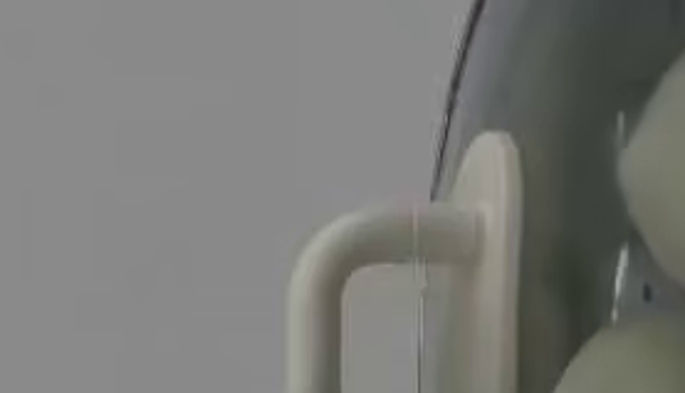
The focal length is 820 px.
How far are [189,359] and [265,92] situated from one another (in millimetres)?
179

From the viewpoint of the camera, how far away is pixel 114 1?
1.719 ft

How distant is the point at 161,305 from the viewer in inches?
19.96

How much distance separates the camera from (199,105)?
52.6 centimetres

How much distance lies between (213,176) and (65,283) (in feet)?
0.378

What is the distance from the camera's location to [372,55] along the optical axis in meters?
0.551

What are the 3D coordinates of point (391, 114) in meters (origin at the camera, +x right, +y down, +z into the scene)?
(0.031, -0.053, 0.549)

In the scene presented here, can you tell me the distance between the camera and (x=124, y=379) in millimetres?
497

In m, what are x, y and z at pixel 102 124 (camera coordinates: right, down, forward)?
(-0.154, -0.045, 0.513)

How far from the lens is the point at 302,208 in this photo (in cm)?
53.1

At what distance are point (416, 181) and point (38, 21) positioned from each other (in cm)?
26.5

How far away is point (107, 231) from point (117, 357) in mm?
80

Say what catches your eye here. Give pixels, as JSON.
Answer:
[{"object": "glass lid", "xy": [668, 90]}]

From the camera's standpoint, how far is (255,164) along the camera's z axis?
1.735 ft

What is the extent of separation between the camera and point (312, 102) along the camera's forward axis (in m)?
0.540
